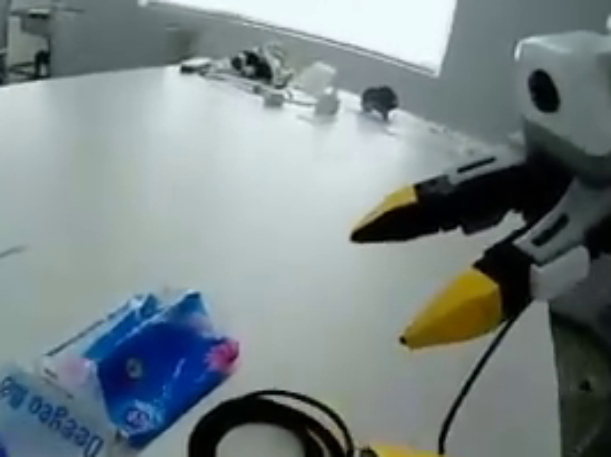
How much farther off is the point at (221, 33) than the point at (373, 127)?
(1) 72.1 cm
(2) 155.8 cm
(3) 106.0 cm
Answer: (3) 106.0 cm
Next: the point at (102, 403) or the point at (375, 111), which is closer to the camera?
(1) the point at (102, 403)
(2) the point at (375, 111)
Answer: (1) the point at (102, 403)
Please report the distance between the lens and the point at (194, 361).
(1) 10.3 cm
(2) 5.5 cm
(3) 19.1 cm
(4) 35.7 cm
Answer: (4) 35.7 cm
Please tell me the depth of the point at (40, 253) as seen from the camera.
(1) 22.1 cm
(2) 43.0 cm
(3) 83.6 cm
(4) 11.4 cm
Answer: (2) 43.0 cm
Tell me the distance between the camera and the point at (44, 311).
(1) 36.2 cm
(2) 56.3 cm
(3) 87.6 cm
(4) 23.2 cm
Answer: (1) 36.2 cm
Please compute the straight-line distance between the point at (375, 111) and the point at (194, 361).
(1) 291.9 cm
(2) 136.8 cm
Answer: (2) 136.8 cm
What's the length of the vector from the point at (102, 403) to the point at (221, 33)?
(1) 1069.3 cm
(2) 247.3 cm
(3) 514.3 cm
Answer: (2) 247.3 cm
